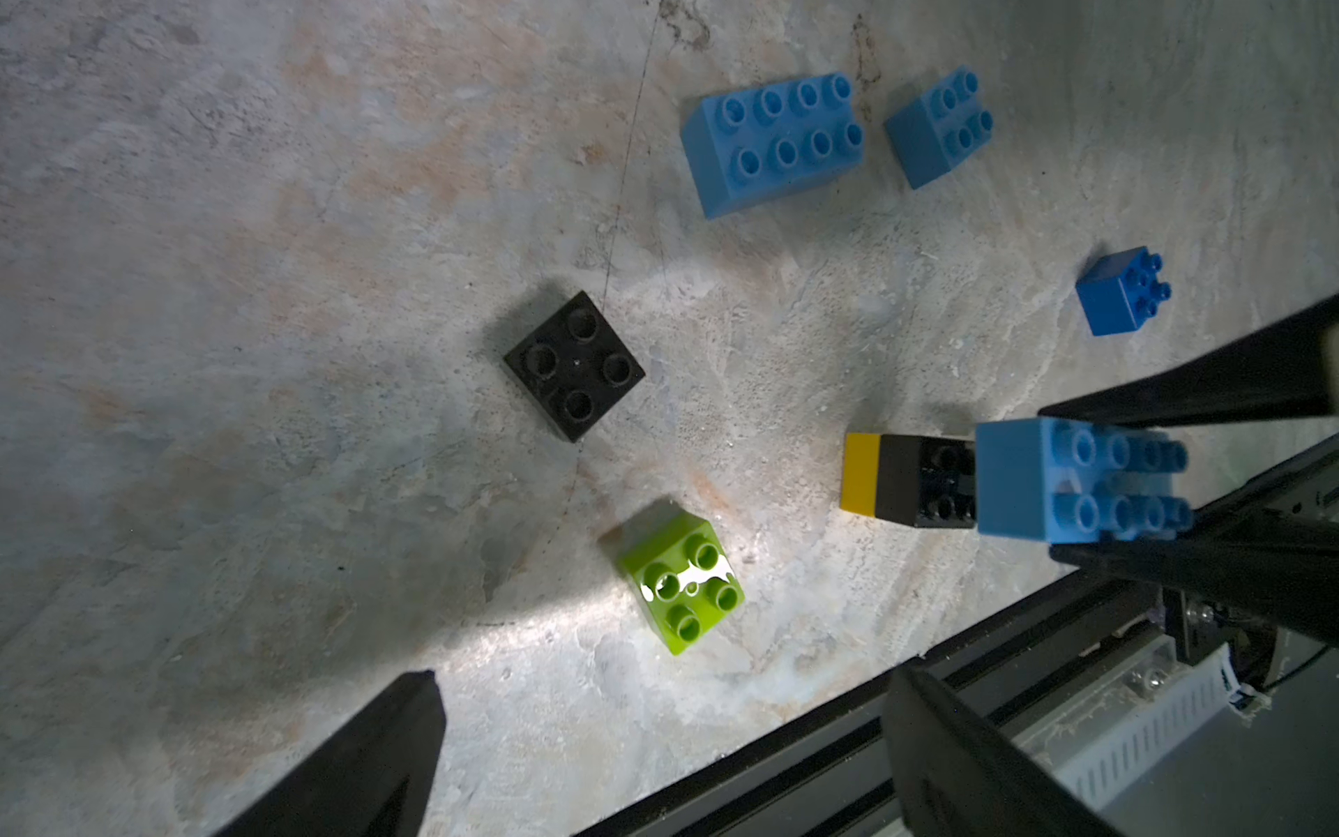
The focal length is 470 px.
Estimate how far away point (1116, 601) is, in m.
0.277
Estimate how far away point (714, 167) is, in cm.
16.4
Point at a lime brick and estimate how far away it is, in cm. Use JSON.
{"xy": [681, 573], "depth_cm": 15.5}
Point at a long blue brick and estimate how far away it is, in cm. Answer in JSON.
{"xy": [769, 141], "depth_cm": 16.7}
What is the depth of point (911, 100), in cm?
21.6
